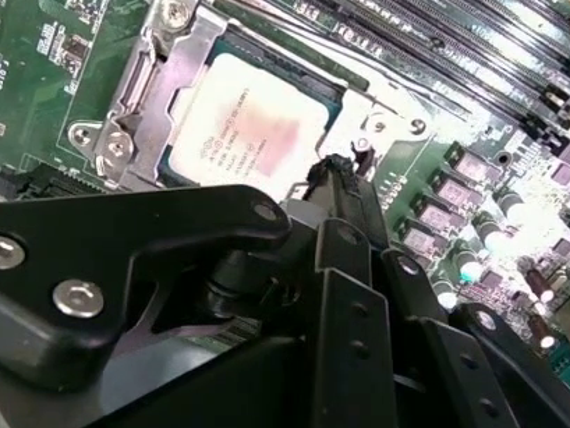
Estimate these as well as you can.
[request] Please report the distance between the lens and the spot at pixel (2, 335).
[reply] 69 millimeters
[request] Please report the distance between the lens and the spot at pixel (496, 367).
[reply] 110 millimeters
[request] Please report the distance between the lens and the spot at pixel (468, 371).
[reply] 91 millimeters
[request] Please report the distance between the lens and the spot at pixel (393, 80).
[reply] 173 millimeters
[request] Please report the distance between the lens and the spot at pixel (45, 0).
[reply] 168 millimeters
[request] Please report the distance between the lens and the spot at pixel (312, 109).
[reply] 171 millimeters
